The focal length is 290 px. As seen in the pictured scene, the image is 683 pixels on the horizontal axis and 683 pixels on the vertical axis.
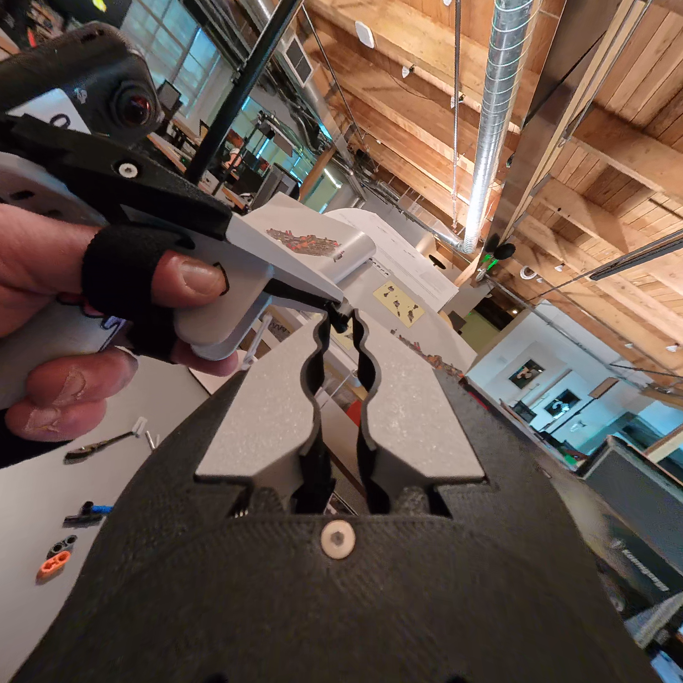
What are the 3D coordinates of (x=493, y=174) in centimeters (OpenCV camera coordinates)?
(180.5, -198.2, 339.2)

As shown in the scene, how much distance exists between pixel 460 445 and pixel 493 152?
152.06 inches

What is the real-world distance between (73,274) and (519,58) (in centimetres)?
296.1

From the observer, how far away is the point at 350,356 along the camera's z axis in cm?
41.5

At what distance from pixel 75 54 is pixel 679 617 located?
93.5cm

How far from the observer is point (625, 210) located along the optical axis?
11.190 feet

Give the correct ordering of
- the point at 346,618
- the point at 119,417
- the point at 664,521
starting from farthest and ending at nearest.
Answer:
the point at 664,521
the point at 119,417
the point at 346,618

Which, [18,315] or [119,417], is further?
[119,417]

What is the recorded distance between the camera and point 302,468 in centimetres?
7.1

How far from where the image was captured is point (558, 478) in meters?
0.431

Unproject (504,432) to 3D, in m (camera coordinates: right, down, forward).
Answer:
(0.042, 0.023, 0.074)

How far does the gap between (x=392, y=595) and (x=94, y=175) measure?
149 millimetres

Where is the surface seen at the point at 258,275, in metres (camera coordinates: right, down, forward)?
(-0.038, -0.031, 0.132)

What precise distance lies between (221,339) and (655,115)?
157.94 inches

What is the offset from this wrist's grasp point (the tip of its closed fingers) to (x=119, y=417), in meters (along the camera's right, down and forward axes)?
(-0.246, 0.099, 0.164)

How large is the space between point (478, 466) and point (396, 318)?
41.4 centimetres

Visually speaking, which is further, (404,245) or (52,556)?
(404,245)

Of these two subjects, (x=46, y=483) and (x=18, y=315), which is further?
(x=46, y=483)

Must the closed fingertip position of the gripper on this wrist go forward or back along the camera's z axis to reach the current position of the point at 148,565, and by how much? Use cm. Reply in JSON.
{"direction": "back", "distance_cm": 10.6}

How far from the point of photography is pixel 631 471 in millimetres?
562

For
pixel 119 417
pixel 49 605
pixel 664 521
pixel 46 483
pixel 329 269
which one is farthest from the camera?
pixel 664 521

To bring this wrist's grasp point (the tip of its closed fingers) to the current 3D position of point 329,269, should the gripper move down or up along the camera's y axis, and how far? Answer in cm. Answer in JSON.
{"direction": "up", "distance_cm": 9.8}

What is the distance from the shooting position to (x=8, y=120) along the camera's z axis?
10.5cm

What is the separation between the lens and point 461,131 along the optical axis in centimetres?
411.6

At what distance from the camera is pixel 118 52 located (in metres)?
0.140

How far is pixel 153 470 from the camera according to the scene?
0.210ft

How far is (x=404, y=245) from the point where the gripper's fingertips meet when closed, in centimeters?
56.5
